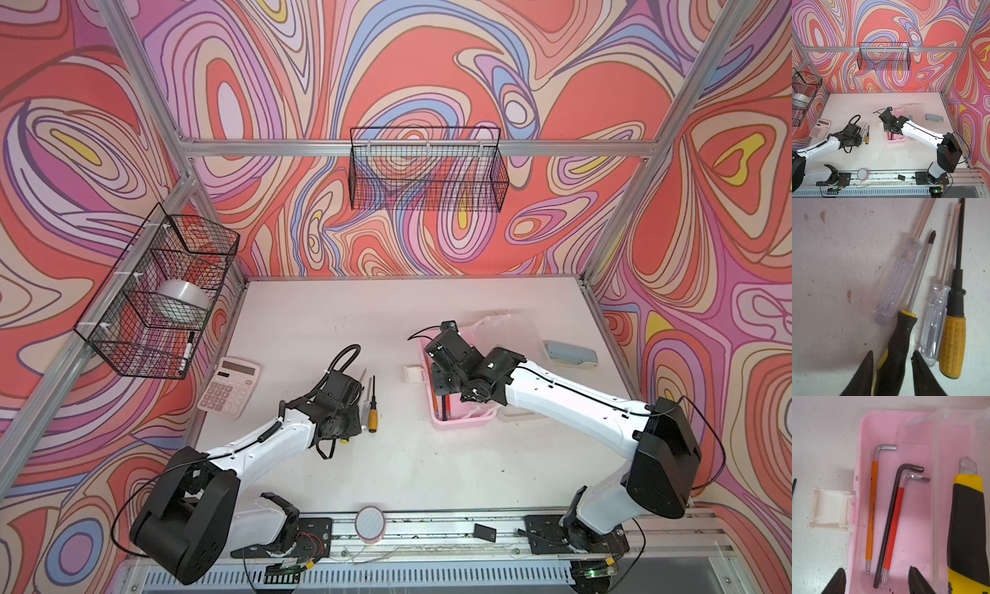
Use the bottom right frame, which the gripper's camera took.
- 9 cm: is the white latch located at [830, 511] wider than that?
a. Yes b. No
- b
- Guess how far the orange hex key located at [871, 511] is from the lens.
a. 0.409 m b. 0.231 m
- b
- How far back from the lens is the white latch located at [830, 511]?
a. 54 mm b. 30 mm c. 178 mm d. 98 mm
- c
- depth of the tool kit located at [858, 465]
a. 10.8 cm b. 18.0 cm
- b
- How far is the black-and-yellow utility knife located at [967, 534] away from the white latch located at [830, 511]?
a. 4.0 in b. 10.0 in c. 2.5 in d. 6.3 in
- d
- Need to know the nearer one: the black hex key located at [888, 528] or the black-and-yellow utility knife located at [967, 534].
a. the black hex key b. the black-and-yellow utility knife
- b
